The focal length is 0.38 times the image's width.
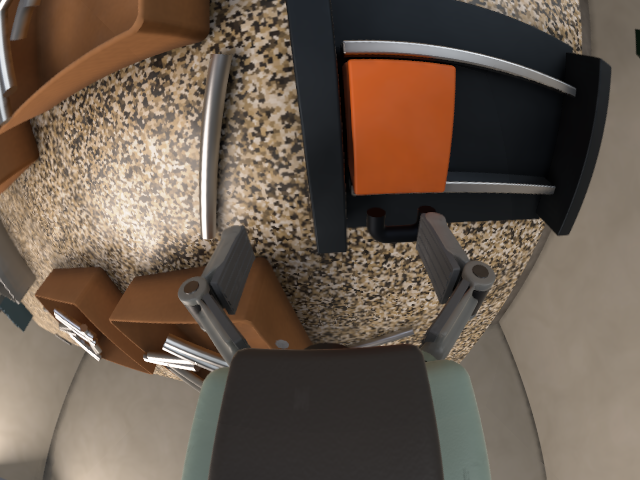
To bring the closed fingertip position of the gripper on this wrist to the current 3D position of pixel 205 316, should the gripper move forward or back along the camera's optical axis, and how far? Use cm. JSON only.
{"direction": "back", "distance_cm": 4.6}

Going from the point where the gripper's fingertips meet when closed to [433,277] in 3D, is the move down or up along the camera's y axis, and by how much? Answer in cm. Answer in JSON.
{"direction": "down", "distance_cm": 2.1}

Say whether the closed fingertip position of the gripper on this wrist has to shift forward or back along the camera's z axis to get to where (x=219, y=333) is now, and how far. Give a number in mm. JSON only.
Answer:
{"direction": "back", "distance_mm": 59}

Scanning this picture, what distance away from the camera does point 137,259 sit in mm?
292

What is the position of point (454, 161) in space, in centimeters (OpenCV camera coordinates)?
(11.3, -6.6, 17.7)

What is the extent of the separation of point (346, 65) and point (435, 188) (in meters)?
0.091

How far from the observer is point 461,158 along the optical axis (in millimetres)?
175

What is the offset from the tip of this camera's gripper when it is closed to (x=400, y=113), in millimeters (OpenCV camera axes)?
(36, -65, -21)

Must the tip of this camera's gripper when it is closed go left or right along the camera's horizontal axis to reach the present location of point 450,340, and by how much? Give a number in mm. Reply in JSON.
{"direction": "right", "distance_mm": 38}

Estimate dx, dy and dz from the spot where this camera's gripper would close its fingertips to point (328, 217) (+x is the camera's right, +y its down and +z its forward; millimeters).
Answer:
(-2, -13, 27)

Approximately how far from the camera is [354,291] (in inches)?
12.26

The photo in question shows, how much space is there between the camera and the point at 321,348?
0.125 ft

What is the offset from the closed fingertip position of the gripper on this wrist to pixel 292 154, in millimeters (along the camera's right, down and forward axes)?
(-31, -72, 68)

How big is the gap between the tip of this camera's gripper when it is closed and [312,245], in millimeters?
131

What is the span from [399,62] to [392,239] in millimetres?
107

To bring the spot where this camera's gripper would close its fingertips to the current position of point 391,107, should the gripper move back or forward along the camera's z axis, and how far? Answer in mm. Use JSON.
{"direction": "back", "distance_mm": 23}

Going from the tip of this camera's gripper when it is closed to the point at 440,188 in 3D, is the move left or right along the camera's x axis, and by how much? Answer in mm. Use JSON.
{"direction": "right", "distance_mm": 69}

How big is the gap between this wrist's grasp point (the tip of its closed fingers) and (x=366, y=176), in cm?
4.0

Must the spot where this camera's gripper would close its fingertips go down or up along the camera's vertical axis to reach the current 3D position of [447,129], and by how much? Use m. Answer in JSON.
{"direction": "up", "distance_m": 0.061}

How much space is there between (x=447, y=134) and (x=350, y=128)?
0.057 m
